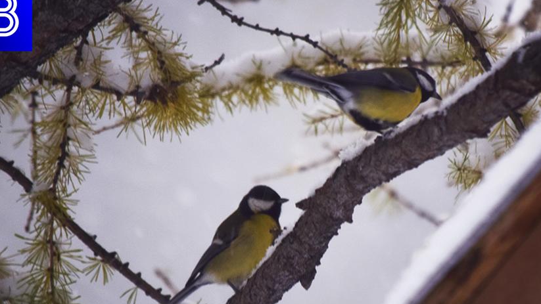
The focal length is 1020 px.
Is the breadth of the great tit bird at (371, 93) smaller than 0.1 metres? Yep
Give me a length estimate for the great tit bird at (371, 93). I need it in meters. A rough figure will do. Maybe 0.14 metres.
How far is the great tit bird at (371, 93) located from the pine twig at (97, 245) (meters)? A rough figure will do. Roughly 0.27 metres.
